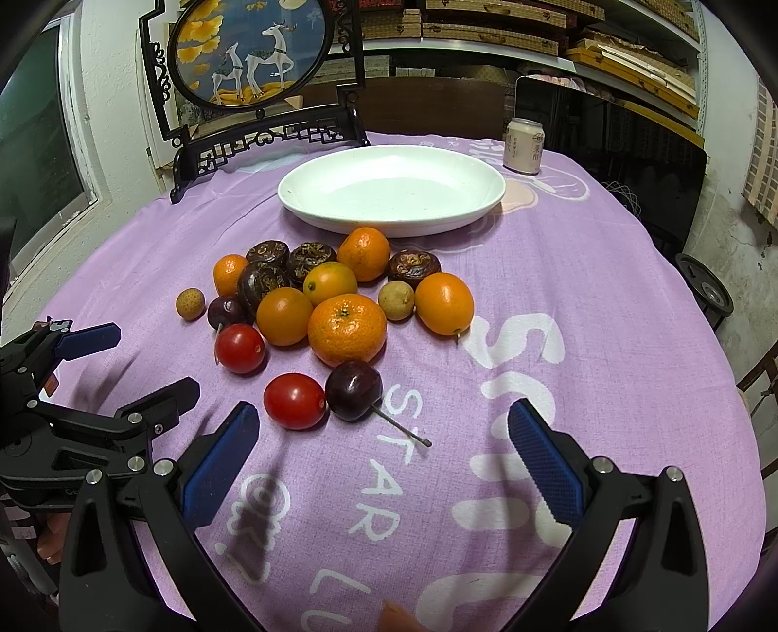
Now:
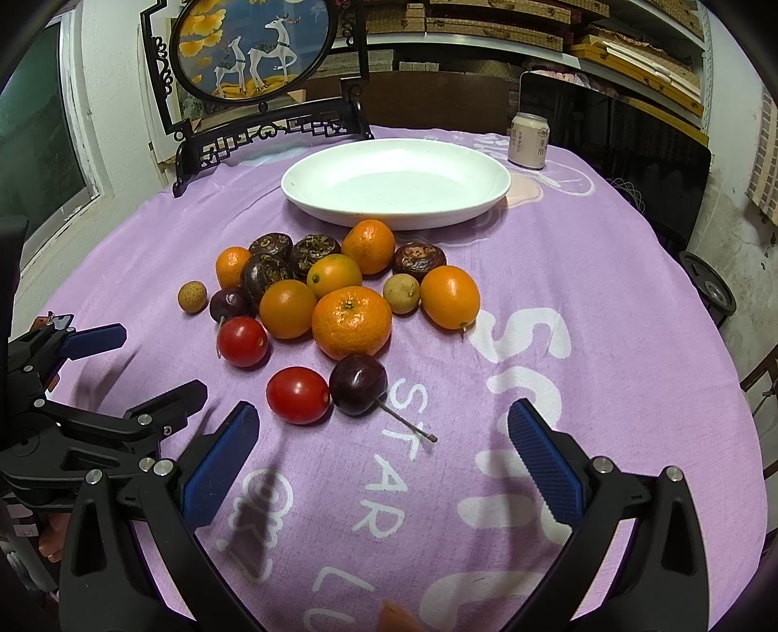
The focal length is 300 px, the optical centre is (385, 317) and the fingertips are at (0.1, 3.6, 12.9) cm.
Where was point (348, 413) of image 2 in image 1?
[344, 419]
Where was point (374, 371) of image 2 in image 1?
[369, 377]
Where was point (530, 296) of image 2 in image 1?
[524, 301]
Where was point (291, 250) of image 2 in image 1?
[288, 257]
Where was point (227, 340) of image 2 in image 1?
[225, 347]
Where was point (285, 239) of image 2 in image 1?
[281, 247]
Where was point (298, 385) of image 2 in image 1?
[295, 391]
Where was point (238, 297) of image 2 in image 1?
[235, 305]
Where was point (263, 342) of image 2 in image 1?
[261, 348]
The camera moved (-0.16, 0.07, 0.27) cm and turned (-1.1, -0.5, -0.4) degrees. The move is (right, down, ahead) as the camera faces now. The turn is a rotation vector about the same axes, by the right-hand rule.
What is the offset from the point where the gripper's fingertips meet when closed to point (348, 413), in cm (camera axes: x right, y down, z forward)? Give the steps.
In image 1: (344, 419)
Lens distortion: small
With the camera's turn undone = (344, 419) rotated by (1.1, 0.5, 0.4) degrees = (346, 412)
Parallax in x = 346 − 348 = -2 px, too small to triangulate
Depth by eye ≈ 14.1 cm
Right of the camera ≈ -1.8 cm
Down from the camera ≈ 4.7 cm
Offset = (right, down, depth) − fingertips = (-1.8, 4.7, 14.1) − (0.1, 3.6, 12.9) = (-1.9, 1.1, 1.2) cm
Between the fingers? maybe
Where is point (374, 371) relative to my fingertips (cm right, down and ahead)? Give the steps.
In image 1: (369, 377)
Lens distortion: small
With the camera's turn undone = (369, 377) rotated by (1.1, 0.5, 0.4) degrees = (371, 371)
Parallax in x = 371 − 374 = -3 px, too small to triangulate
Depth by eye ≈ 14.3 cm
Right of the camera = (x − centre x) × depth / focal length = (374 − 385) × 14.3 / 300 = -0.5 cm
Down from the camera = (y − centre y) × depth / focal length = (371 − 317) × 14.3 / 300 = 2.6 cm
Offset = (right, down, depth) − fingertips = (-0.5, 2.6, 14.3) − (0.1, 3.6, 12.9) = (-0.6, -1.0, 1.4) cm
Between the fingers? no
